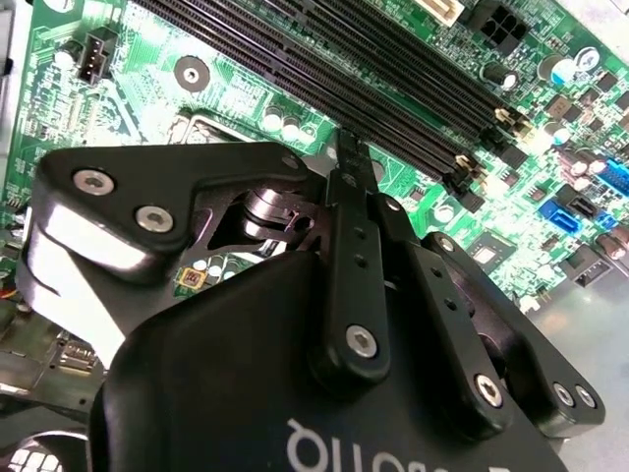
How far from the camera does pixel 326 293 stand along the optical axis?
0.256 ft

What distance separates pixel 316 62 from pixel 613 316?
199 mm

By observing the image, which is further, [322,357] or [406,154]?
[406,154]

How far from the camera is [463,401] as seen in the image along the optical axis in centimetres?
7.0

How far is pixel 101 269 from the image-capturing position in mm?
75

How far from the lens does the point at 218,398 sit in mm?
57

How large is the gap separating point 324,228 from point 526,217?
11.5cm

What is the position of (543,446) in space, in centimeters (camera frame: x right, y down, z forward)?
(4.8, 4.4, 8.0)

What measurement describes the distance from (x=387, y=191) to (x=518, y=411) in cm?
9.8

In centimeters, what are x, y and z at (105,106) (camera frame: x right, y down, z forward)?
(-7.5, -4.6, 14.0)

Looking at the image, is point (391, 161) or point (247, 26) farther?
point (391, 161)

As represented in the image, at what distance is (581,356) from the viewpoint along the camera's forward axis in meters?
0.219

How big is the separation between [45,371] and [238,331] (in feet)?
0.521

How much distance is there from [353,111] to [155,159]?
7.5cm

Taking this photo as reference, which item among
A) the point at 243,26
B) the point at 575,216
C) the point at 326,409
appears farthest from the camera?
the point at 575,216

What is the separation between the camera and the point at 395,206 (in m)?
0.134

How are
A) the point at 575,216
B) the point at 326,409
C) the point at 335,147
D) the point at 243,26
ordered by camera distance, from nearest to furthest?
the point at 326,409
the point at 243,26
the point at 335,147
the point at 575,216

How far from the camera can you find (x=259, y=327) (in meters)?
0.071

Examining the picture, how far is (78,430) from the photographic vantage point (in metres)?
0.162

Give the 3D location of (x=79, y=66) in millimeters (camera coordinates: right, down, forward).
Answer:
(-74, -53, 121)

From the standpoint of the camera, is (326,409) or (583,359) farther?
(583,359)

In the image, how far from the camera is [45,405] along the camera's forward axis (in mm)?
155

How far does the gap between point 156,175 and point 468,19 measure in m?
0.106
